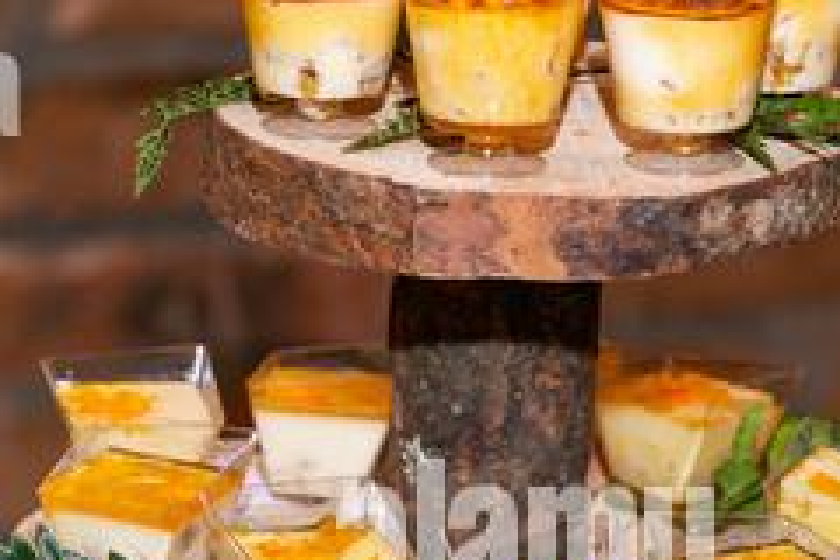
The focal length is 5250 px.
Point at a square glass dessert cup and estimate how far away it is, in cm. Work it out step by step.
Pixel: (145, 512)
Endpoints: (43, 512), (239, 488)
Span in pixels = sqrt((239 - 43)**2 + (512 - 488)**2) = 197 px
Real span ~ 5.7 cm
Distance from the camera = focal length * real span / span in pixels = 5250 * 5.7 / 197 = 151.9 cm
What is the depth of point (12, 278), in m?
2.040
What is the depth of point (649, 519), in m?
1.550
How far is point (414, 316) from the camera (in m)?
1.528
